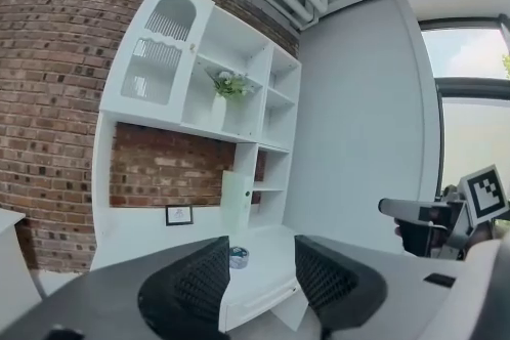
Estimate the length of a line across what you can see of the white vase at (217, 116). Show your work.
Real size ~ 16.8 cm
Opposite edges: (215, 129), (221, 96)
Apparent size = sqrt((221 - 215)**2 + (129 - 96)**2) = 34 px
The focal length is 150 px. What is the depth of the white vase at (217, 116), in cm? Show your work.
Distance from the camera = focal length * real size / apparent size = 150 * 16.8 / 34 = 74.1 cm
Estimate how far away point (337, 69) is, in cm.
114.2
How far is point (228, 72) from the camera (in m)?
0.692
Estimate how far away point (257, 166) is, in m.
1.241
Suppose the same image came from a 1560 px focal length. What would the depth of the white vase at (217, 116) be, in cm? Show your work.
Distance from the camera = focal length * real size / apparent size = 1560 * 16.8 / 34 = 770.8 cm
